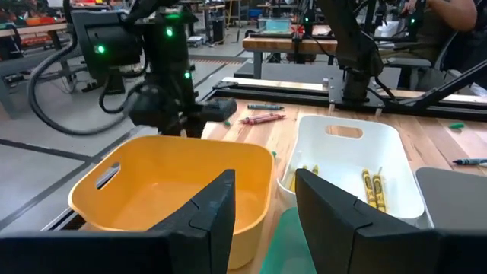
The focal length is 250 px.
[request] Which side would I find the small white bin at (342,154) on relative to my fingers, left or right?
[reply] right
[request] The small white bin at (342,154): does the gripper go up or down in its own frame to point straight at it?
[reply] down
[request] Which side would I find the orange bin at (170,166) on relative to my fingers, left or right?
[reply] left
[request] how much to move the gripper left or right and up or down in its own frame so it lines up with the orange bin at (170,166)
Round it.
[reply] left 12 cm, down 10 cm
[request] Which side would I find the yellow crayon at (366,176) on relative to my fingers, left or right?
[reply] right
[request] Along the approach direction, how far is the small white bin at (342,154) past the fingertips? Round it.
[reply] 27 cm
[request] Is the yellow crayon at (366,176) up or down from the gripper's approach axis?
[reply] down
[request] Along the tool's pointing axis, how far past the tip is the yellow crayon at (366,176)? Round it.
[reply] 24 cm
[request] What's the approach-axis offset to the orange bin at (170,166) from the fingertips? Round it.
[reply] 22 cm
